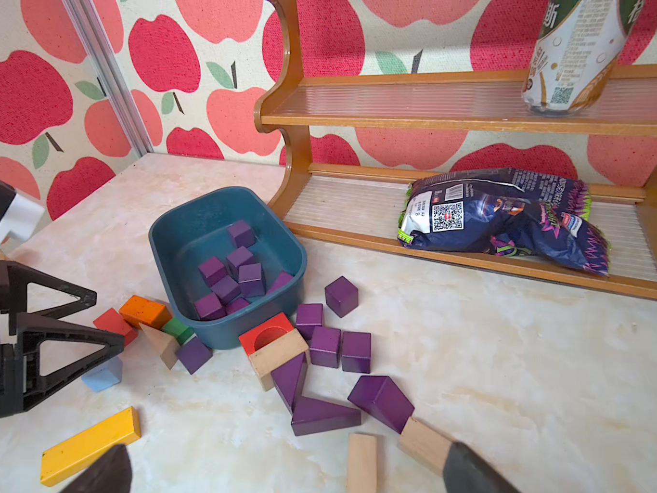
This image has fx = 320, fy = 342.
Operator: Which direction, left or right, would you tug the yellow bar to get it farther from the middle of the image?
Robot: left
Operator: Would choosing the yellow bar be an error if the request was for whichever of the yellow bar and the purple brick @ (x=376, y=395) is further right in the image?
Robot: yes
